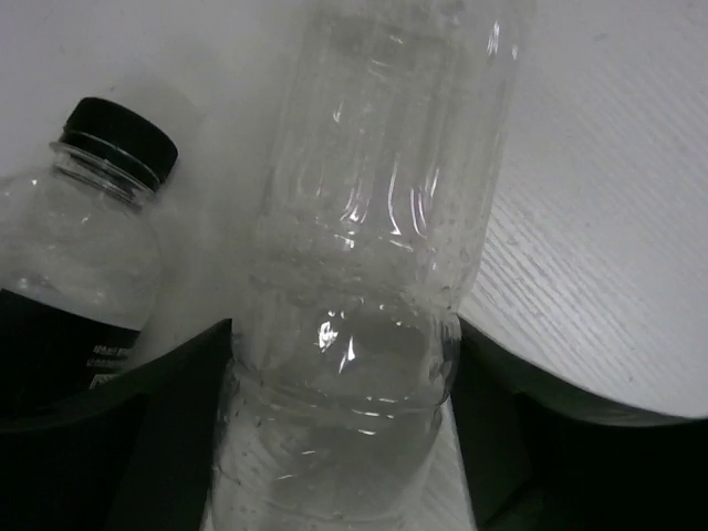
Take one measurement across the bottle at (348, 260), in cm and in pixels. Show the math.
True size ≈ 8.0 cm
Opposite edges: (250, 241), (469, 285)
Size in pixels = √((469 - 250)² + (285 - 241)²) = 223 px
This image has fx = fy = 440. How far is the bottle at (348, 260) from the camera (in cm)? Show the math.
Depth = focal length × true size / size in pixels = 440 × 8.0 / 223 = 15.8 cm
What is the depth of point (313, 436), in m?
0.150
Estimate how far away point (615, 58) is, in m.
0.157
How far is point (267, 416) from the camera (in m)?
0.152
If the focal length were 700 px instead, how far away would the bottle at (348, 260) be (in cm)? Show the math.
Depth = focal length × true size / size in pixels = 700 × 8.0 / 223 = 25.1 cm
